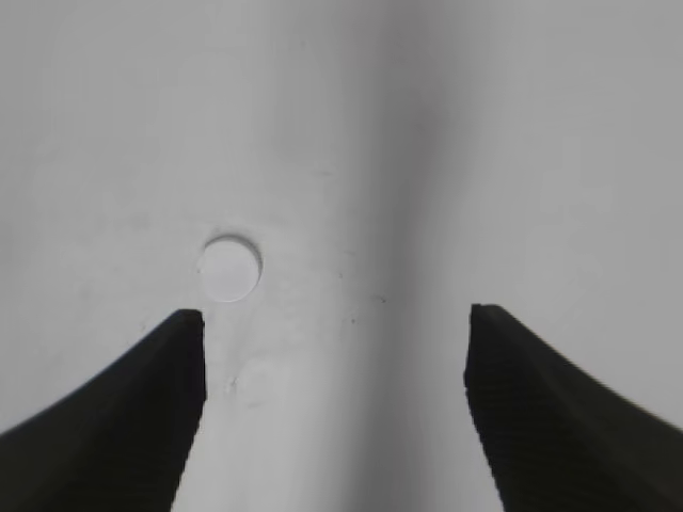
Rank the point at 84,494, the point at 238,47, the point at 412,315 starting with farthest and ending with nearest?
1. the point at 412,315
2. the point at 238,47
3. the point at 84,494

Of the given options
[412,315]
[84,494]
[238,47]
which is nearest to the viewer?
[84,494]

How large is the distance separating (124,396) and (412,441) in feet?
0.983

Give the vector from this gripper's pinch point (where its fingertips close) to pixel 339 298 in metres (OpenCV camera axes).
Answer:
(-0.001, 0.014, 0.213)

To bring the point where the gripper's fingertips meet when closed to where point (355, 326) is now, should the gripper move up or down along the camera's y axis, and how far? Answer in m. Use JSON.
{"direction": "down", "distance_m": 0.033}

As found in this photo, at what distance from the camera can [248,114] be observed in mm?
316

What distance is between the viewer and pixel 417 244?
331 mm

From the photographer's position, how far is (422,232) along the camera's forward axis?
33.0 centimetres

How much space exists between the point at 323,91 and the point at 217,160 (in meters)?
0.077

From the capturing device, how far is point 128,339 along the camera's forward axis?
332 mm

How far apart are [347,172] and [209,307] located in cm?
12.2

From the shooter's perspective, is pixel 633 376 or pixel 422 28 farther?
pixel 633 376

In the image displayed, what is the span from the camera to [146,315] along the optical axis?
33.0 cm

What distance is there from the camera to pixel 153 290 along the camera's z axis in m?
0.328

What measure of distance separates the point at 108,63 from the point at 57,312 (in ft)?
0.508

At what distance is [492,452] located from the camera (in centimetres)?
10.8

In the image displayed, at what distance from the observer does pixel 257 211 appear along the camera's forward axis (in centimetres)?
32.4

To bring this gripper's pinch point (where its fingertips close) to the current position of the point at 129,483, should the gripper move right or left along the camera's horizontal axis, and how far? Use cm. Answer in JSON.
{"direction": "left", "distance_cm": 3.2}

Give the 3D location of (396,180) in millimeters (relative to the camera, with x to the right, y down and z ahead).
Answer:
(33, -35, 325)

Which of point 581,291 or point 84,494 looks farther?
point 581,291

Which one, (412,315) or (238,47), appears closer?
(238,47)

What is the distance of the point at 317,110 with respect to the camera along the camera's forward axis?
1.040 feet

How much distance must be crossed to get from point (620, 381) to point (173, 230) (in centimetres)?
30.6

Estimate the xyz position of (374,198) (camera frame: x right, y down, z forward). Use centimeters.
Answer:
(1.9, -2.4, 32.6)

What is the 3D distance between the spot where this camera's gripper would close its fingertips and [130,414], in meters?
0.051

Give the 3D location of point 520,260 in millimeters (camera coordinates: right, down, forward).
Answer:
(113, 15, 335)

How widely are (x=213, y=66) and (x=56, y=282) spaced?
6.45 inches
